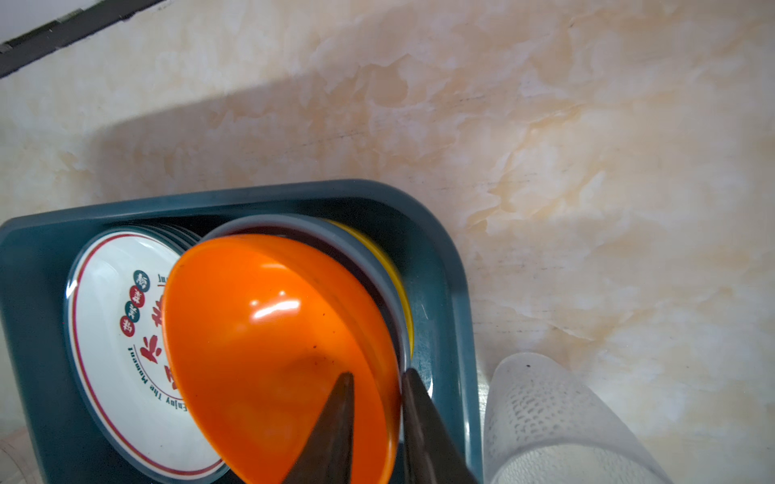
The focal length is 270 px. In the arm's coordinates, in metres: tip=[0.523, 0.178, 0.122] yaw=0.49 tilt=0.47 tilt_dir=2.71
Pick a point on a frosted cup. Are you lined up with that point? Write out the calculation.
Frosted cup: pixel (545, 418)
Where the gripper would land: (373, 384)
Gap right in the picture ≈ 0.065 m
Gap up in the picture ≈ -0.028 m
Picture right, in the arm's axes = (cos(yaw), sin(yaw)) = (cos(0.49), sin(0.49)) = (0.882, 0.471)
Picture up, in the arm's axes = (-sin(yaw), cos(yaw)) = (-0.471, 0.882)
Move = gap right × picture right + gap up × picture up = 0.065 × (0.882, 0.471) + (-0.028) × (-0.471, 0.882) = (0.071, 0.006) m
Target = tip + move = (0.523, 0.178) + (0.071, 0.006) = (0.594, 0.184) m
Length of the move = √(0.071² + 0.006²) = 0.071 m
Lined up (within 0.02 m)? 0.071 ≥ 0.02, so no
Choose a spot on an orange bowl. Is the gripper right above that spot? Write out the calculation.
Orange bowl: pixel (259, 335)
Where the gripper would land: (373, 384)
Gap right in the picture ≈ -0.060 m
Gap up in the picture ≈ 0.002 m
Picture right, in the arm's axes = (cos(yaw), sin(yaw)) = (cos(0.49), sin(0.49)) = (0.882, 0.471)
Picture up, in the arm's axes = (-sin(yaw), cos(yaw)) = (-0.471, 0.882)
Move = gap right × picture right + gap up × picture up = -0.060 × (0.882, 0.471) + 0.002 × (-0.471, 0.882) = (-0.054, -0.026) m
Target = tip + move = (0.523, 0.178) + (-0.054, -0.026) = (0.469, 0.152) m
Length of the move = √((-0.054)² + (-0.026)²) = 0.060 m
Lined up (within 0.02 m)? 0.060 ≥ 0.02, so no
